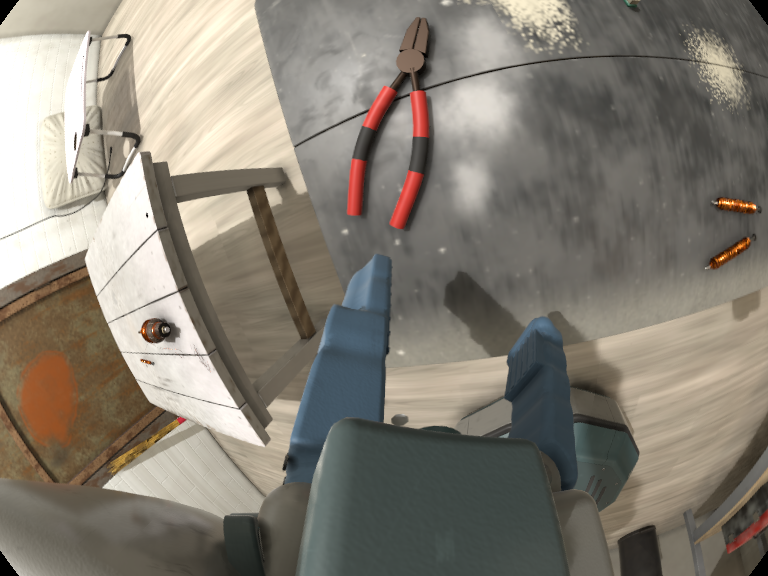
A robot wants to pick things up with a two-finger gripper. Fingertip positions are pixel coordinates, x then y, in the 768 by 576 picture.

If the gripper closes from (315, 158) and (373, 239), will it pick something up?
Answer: No

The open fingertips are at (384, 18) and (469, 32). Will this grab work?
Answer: No

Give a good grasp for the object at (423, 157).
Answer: [[359, 108], [446, 124]]

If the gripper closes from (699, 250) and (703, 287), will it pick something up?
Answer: No

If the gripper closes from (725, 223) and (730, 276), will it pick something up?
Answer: Yes

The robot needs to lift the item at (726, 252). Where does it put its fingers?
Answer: [[728, 234], [730, 265]]

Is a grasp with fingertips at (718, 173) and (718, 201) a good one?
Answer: No

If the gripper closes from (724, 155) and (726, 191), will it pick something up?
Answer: No

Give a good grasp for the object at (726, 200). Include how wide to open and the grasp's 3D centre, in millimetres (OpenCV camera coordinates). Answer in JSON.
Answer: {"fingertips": [[730, 221], [731, 186]], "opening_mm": 33, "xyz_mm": [325, -78, 102]}

